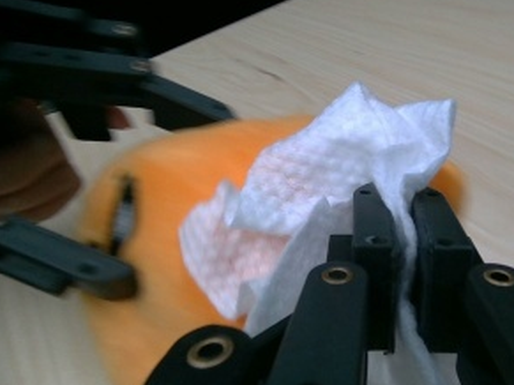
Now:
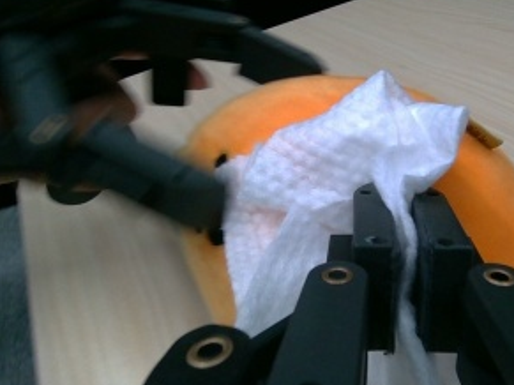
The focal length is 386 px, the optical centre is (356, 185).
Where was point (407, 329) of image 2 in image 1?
moved
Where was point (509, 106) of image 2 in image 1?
[465, 83]
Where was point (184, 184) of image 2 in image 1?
moved
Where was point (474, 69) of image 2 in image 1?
[430, 49]
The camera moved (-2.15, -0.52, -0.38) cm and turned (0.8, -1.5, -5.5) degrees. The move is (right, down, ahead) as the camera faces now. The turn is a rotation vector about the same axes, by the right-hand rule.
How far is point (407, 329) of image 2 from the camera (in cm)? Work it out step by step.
Match in image 1: it moved, so can't triangulate
Estimated depth ≈ 8.1 cm
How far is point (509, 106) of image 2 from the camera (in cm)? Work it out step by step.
Match in image 1: (465, 83)
Lens distortion: small
With the camera's turn undone = (465, 83) rotated by (-0.8, 1.5, 5.5) degrees = (485, 99)
Disparity in x = 485 − 509 = -24 px
Pixels from centre = 485 − 356 = 129 px
Depth = (focal length × move right − pixels from centre × move ahead) / disparity = (386 × (-2.15) − 129 × (-0.38)) / (-24) = (-829.9 − (-49.02)) / (-24) = -780.88 / (-24) = 32.5 cm
